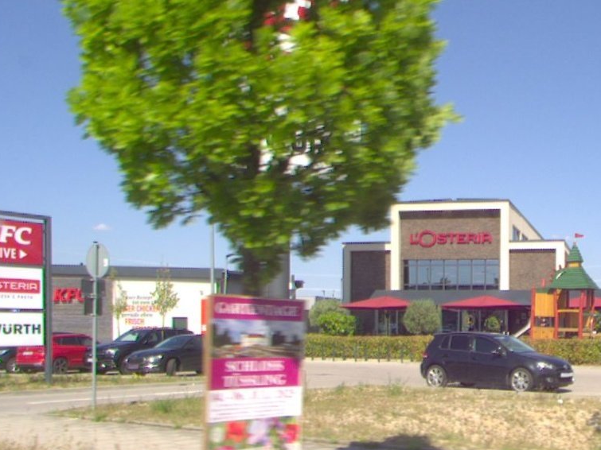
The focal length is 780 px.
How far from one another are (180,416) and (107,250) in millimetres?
3358

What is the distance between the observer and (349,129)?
12.7 feet

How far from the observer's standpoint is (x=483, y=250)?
50.5 meters

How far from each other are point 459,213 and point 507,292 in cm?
778

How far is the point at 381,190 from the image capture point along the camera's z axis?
408cm

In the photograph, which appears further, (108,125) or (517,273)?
(517,273)

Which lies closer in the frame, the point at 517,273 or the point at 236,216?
the point at 236,216

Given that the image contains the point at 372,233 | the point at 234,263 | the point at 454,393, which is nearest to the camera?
the point at 234,263

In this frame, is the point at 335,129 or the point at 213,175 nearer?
the point at 335,129

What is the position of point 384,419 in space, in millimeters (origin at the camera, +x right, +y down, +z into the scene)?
(1387, 3169, 13151)

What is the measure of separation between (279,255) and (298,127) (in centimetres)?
82

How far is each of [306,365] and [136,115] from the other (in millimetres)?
1522

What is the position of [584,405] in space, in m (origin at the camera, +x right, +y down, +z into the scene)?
(5.96, 3.63, 15.59)

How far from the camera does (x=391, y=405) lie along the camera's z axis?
1530 cm

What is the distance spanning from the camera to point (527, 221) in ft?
191

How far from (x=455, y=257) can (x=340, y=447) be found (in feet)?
141

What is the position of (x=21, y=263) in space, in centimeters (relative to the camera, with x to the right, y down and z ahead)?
(-720, 110, 2293)

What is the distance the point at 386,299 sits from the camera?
4348 centimetres

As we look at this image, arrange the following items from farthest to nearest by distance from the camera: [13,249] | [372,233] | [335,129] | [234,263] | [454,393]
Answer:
[13,249] > [454,393] > [372,233] > [234,263] > [335,129]

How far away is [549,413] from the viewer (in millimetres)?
14715

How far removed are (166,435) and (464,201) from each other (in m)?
41.7

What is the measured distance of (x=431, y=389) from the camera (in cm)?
1943

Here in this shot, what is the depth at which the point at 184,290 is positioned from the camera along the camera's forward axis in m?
62.1
